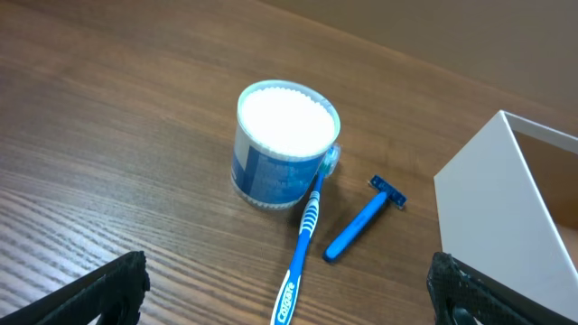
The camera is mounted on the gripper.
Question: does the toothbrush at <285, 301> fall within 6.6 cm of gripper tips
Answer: no

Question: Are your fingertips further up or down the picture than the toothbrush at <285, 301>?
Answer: up

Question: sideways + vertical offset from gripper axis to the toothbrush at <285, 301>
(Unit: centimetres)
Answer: left by 0.2 cm and down by 11.1 cm

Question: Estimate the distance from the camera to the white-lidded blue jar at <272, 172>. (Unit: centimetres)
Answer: 22.3 cm

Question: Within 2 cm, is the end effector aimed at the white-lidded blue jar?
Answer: no

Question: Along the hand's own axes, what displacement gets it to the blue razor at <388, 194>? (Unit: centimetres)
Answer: right by 10.1 cm, down by 8.7 cm and forward by 18.3 cm

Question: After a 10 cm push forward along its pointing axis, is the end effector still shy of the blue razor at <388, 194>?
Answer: yes

